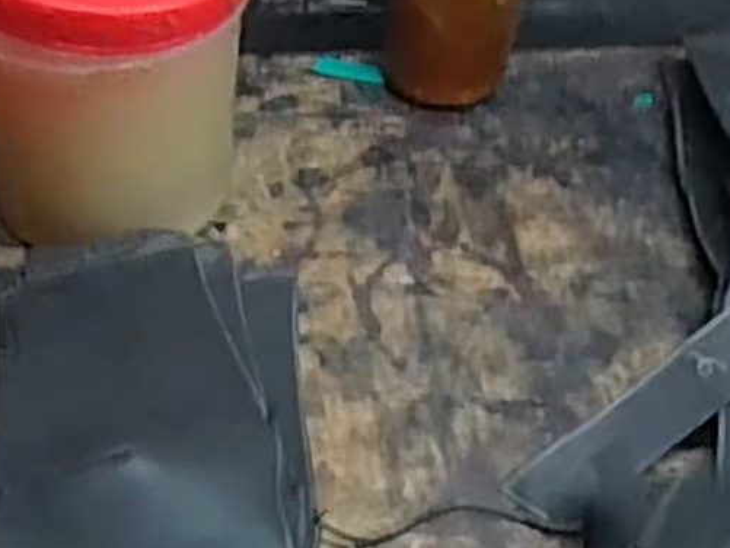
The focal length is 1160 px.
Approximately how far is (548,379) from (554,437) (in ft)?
0.099

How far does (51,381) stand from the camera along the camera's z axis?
0.358 meters

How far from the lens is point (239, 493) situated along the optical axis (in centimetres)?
31.6

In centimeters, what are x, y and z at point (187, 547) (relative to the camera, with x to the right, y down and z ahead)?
(-4.7, 7.3, 30.3)

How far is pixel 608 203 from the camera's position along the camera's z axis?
558 mm

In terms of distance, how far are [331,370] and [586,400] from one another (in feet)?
0.330

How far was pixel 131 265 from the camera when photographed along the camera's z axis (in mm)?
453

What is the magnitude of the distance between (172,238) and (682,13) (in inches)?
13.31

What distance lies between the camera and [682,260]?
53.5 cm

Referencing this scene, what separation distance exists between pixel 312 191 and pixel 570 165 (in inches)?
4.90

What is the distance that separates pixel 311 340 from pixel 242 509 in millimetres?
173

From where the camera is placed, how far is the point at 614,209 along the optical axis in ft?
1.819

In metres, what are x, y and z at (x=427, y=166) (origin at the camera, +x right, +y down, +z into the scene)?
(0.028, -0.050, 0.561)

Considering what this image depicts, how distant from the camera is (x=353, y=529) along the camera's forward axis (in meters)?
0.422

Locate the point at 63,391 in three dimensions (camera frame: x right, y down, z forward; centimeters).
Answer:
(-9.4, 3.7, 35.3)

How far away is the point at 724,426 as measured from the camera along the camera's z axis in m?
0.442

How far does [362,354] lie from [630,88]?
0.231 metres

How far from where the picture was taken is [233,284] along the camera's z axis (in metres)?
0.466
